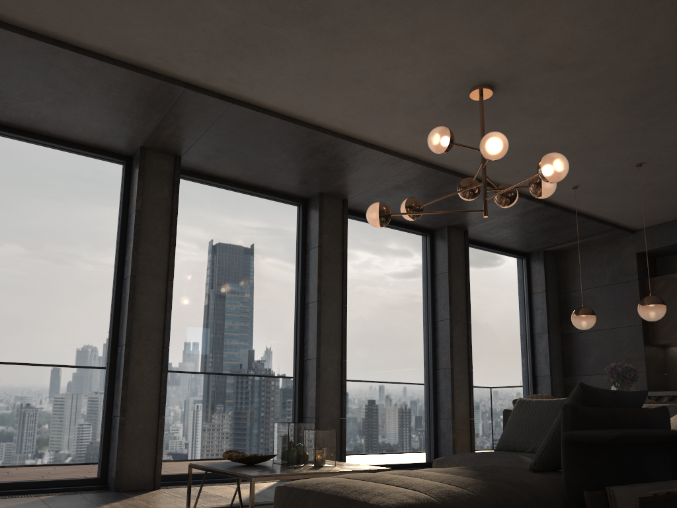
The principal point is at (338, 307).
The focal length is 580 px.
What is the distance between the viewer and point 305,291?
634cm

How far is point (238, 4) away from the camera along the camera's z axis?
11.6 feet

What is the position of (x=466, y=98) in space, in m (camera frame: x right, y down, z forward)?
(0.99, -1.62, 4.53)

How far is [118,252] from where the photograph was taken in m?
5.30

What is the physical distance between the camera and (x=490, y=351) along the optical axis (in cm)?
793

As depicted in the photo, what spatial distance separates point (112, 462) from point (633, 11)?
497 centimetres

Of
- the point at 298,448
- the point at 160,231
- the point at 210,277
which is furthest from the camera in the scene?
the point at 210,277

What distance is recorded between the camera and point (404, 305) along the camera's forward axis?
7184 millimetres

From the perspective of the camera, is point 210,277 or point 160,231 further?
point 210,277

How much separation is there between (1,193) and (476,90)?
3.93m

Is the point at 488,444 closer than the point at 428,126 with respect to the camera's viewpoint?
No

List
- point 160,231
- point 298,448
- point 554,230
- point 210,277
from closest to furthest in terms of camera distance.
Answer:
point 298,448, point 160,231, point 210,277, point 554,230

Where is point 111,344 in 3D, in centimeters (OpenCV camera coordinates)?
(-200, 32, 514)

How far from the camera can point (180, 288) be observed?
5611mm

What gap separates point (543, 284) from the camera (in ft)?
27.5

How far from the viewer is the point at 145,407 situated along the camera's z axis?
5004mm

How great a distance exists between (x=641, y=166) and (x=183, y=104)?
4340mm

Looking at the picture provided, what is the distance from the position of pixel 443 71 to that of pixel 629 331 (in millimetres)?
4962

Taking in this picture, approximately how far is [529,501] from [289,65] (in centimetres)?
327

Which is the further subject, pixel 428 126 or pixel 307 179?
pixel 307 179

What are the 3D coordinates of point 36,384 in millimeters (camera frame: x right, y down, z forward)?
(-2483, 634, 4804)

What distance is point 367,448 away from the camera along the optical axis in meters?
6.57

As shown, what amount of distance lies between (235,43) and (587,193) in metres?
4.28
